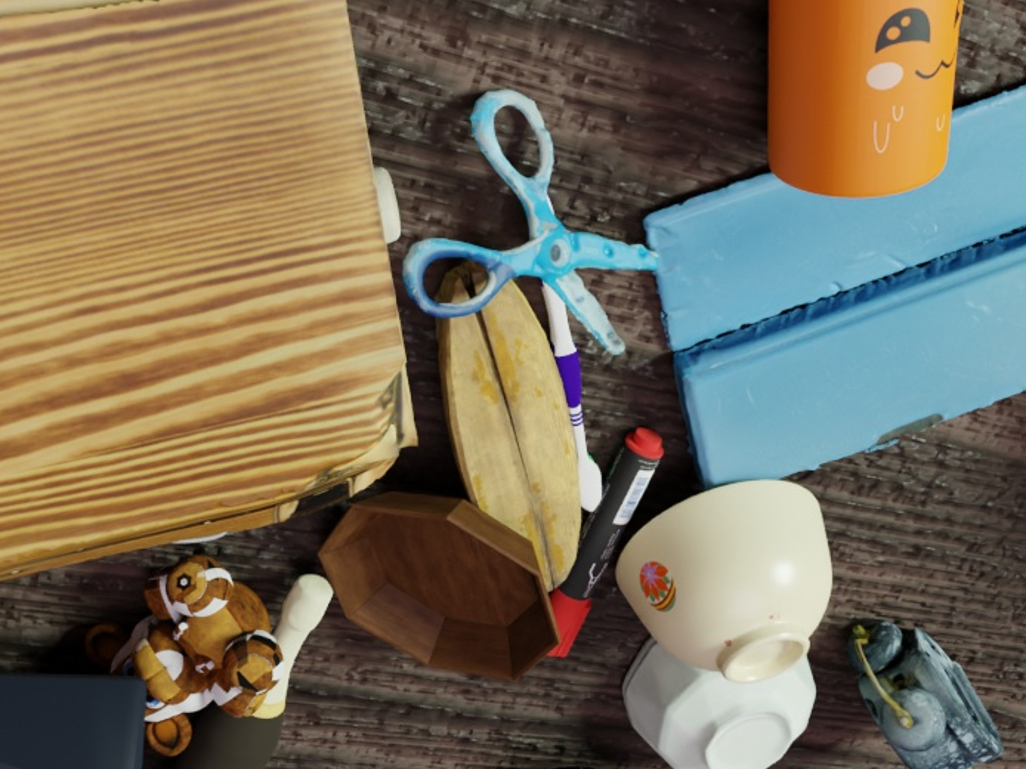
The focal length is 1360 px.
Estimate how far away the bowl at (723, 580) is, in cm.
72.5
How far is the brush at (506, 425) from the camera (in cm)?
66.6
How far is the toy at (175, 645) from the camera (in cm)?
68.1
